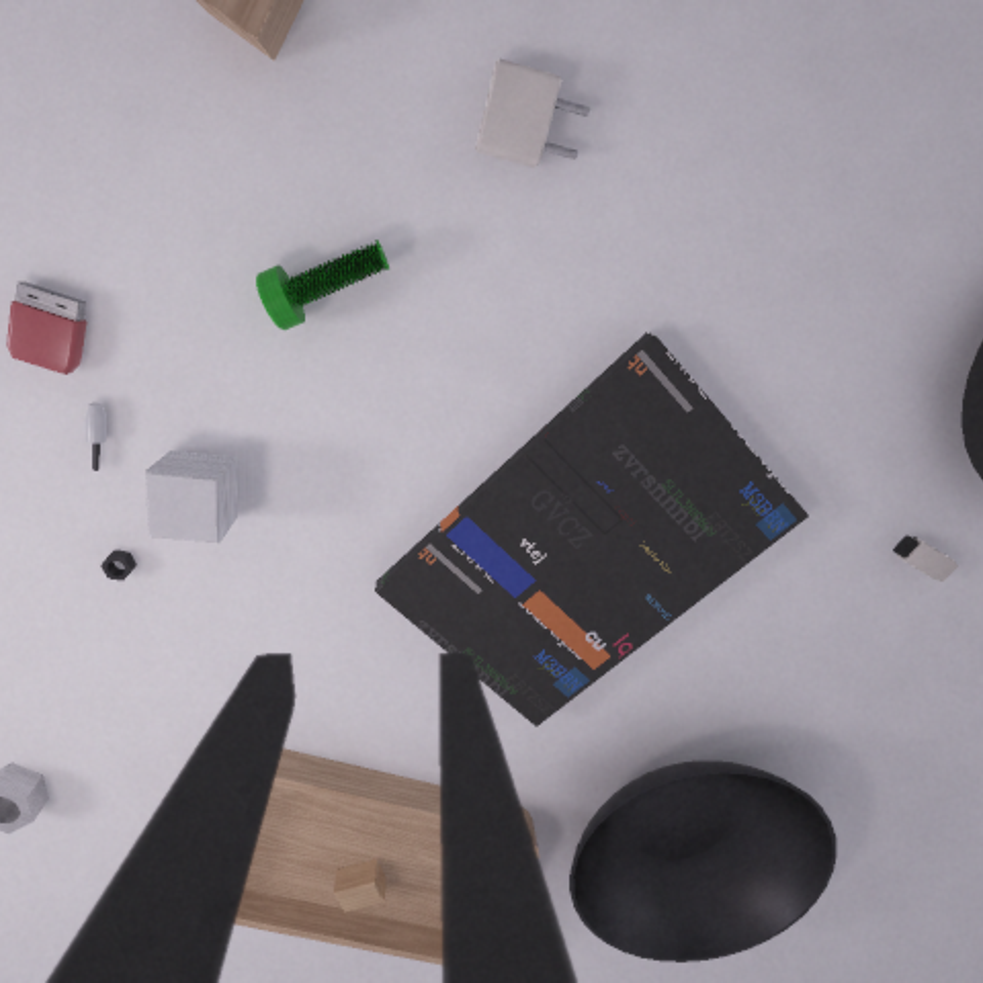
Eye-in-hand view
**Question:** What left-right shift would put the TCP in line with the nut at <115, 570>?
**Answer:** 7.3 in left.

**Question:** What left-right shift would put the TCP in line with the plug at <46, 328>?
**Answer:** 7.5 in left.

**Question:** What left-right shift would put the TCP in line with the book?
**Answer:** 4.1 in right.

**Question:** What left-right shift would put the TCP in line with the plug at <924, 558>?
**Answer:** 12.4 in right.

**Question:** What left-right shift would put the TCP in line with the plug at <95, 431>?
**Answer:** 7.0 in left.

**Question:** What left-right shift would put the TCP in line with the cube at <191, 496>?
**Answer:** 4.7 in left.

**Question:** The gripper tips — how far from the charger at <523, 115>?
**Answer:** 11.5 in.

